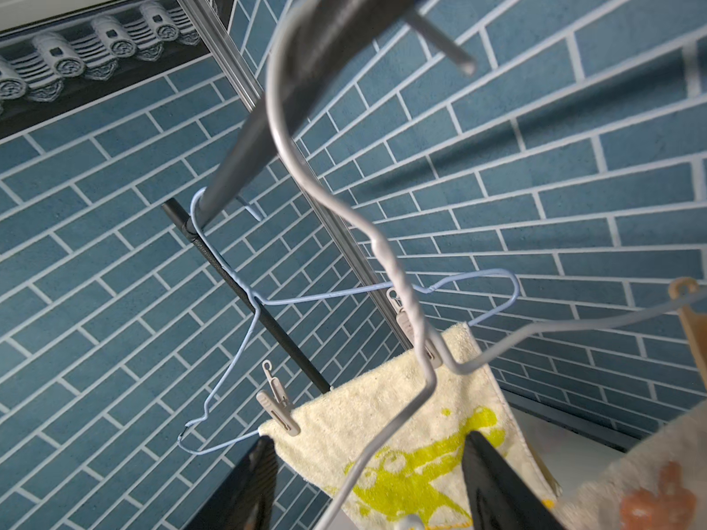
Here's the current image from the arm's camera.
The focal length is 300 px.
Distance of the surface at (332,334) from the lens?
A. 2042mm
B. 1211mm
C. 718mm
C.
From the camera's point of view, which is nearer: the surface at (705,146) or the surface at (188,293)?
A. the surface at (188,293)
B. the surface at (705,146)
B.
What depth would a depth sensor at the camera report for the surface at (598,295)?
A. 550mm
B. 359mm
B.
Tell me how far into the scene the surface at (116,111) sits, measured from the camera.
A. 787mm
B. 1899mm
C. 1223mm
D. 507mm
D.
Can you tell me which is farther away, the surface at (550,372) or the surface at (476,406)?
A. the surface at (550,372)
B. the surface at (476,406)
A.
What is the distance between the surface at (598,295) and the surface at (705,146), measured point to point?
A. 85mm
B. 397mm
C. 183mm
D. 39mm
C.
